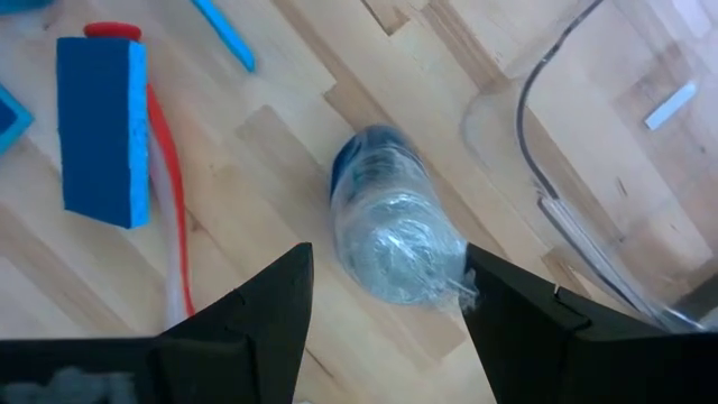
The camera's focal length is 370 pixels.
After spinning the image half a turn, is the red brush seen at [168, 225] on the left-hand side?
No.

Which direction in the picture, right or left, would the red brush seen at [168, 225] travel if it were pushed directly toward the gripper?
Right.

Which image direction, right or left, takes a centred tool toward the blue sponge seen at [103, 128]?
Left.

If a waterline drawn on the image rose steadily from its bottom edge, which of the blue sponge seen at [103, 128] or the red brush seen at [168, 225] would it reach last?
The blue sponge.

